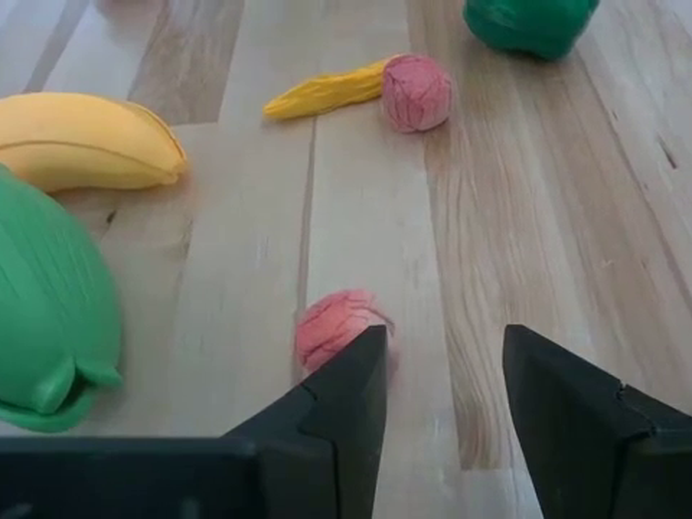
Looking from the camera, where would a wedge on the banana @ (72, 142) stop it from drifting sideways into the green pod @ (537, 28), left or right? Format: JSON
=> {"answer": "right"}
Sorting the green pod @ (537, 28) and the banana @ (72, 142) by pixel x in descending order, which comes first, the green pod @ (537, 28) or the banana @ (72, 142)? Format: JSON
=> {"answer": "the green pod"}
